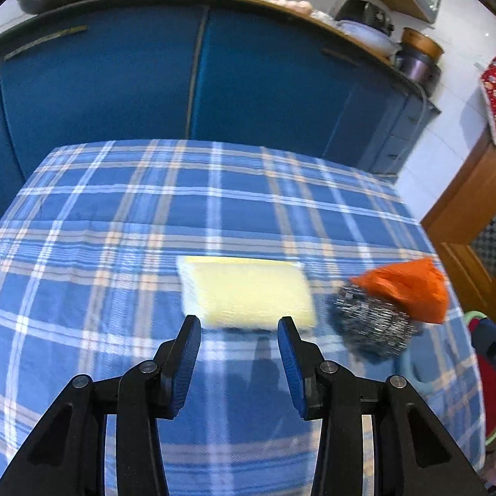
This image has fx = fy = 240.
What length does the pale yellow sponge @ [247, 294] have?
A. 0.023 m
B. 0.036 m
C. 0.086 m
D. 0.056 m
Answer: C. 0.086 m
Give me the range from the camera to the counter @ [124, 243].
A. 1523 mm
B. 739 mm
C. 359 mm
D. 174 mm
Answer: D. 174 mm
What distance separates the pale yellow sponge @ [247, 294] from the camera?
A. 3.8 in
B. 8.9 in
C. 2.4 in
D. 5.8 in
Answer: D. 5.8 in
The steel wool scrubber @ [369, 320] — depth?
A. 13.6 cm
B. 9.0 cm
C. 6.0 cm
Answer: A. 13.6 cm
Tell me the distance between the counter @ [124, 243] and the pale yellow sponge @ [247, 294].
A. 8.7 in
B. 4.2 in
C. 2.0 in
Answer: B. 4.2 in
